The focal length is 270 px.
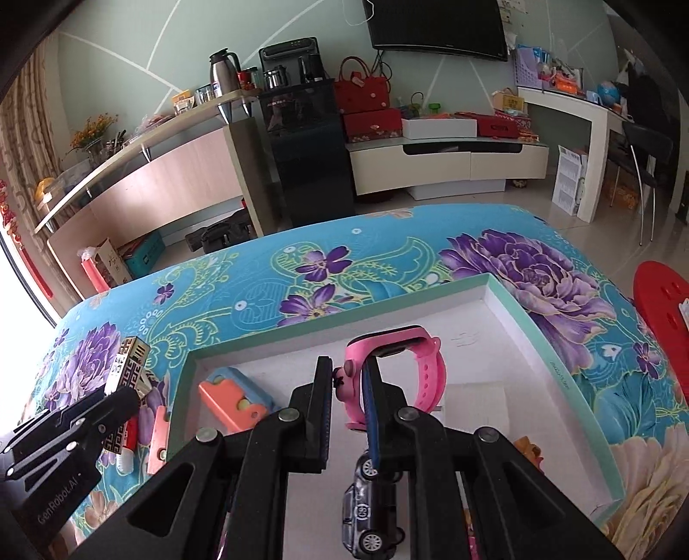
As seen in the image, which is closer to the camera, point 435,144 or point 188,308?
point 188,308

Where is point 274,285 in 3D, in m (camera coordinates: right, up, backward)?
(-0.080, 0.012, -0.300)

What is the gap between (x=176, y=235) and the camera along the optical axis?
1.510 meters

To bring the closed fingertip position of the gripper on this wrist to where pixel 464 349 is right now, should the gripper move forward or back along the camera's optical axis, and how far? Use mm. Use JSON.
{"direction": "forward", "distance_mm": 67}

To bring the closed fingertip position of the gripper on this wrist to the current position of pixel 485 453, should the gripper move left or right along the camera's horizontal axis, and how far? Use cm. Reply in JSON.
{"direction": "right", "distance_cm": 3.9}

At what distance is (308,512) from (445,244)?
302 millimetres

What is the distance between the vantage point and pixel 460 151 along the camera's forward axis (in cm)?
112.1

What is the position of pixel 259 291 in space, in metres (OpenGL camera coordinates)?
(-0.098, 0.005, -0.297)

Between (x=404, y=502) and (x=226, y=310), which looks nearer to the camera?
(x=404, y=502)

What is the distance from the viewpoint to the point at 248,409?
0.171m

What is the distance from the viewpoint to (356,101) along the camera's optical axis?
108.3 centimetres

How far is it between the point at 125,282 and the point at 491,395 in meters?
1.715

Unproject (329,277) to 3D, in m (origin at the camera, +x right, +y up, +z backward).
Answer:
(-0.016, 0.021, -0.293)

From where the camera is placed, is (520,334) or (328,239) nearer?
(520,334)

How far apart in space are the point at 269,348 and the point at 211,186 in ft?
4.413

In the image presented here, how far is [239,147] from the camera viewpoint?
793mm

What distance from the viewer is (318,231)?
36.2 cm

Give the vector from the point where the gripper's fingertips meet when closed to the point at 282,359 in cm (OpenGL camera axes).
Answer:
(-5.5, -1.9, -9.4)

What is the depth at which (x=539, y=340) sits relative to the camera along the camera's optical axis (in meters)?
0.159

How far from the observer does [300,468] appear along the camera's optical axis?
2.59 inches

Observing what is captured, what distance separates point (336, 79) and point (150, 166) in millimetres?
1102

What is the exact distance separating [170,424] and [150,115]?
1.732 m

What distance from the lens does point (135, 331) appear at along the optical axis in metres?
0.286

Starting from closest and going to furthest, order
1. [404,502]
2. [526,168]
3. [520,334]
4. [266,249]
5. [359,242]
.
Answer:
[404,502] → [520,334] → [359,242] → [266,249] → [526,168]

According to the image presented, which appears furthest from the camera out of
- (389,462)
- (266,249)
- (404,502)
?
(266,249)

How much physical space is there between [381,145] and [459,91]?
0.798 metres

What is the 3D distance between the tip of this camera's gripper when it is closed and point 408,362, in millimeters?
88
